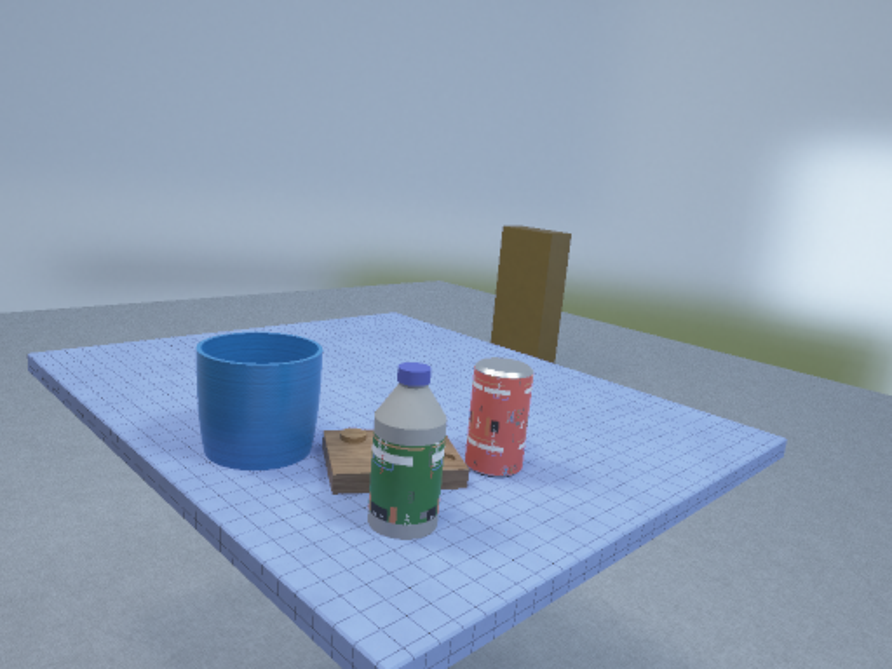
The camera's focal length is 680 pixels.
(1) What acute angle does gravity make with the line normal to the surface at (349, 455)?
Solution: 0°
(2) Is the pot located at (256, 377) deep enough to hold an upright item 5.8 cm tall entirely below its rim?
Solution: Yes
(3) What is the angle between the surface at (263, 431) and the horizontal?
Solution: 86°
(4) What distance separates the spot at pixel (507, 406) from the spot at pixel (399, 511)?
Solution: 18.2 cm
